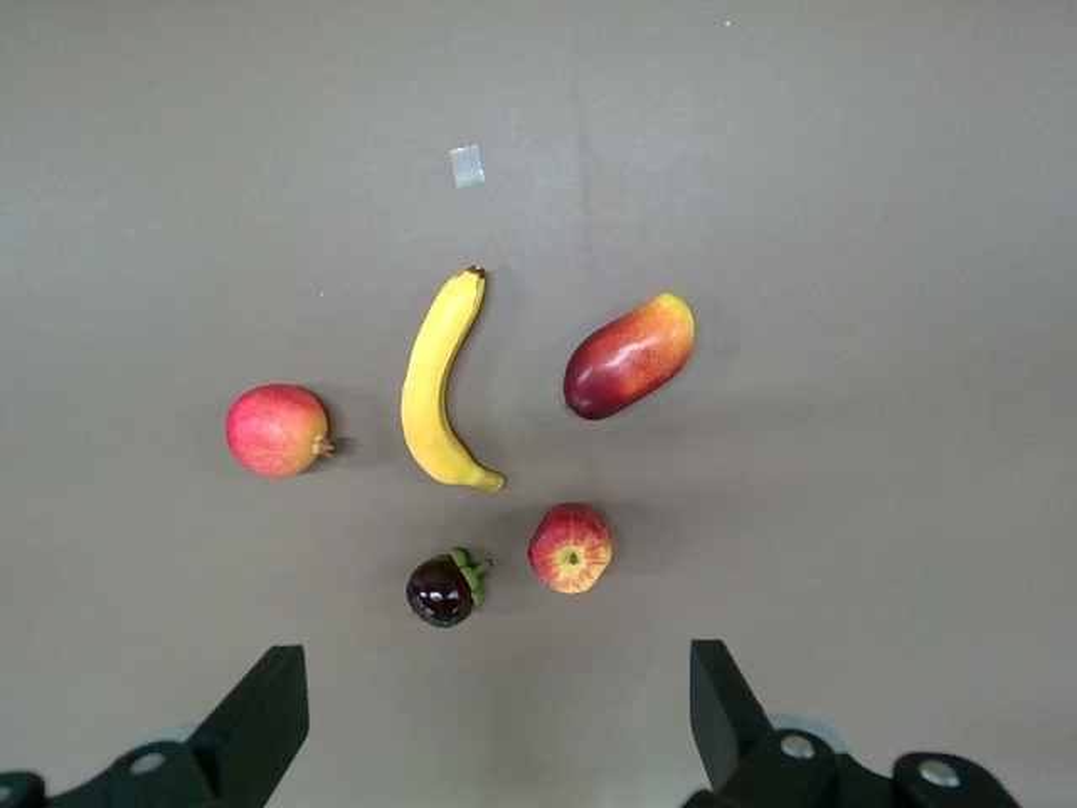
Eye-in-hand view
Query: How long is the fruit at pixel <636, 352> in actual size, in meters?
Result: about 0.117 m
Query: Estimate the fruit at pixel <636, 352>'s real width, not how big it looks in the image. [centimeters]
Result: about 6.3 cm
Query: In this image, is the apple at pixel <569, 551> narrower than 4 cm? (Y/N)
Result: N
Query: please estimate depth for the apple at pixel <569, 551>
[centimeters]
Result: about 53.3 cm
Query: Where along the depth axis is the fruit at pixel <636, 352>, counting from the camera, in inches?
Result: about 19.8 in
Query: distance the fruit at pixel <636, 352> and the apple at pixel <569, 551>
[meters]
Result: about 0.170 m
